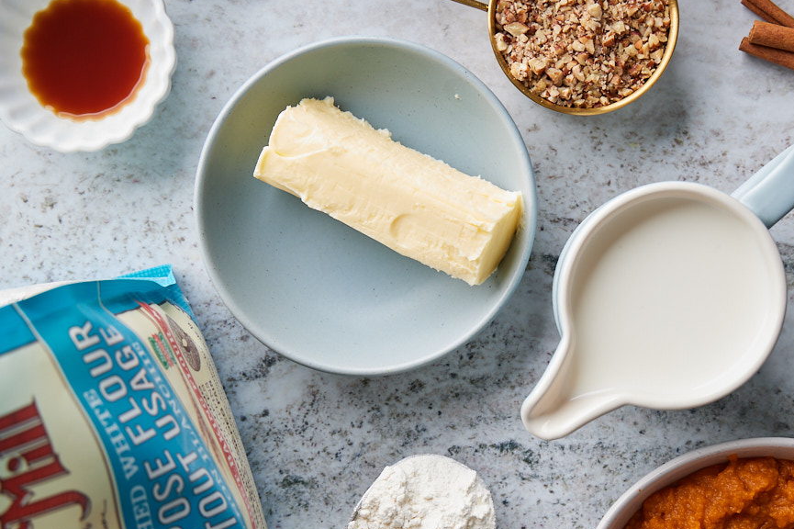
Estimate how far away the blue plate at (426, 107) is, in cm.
61.7
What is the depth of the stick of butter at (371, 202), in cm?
59.3
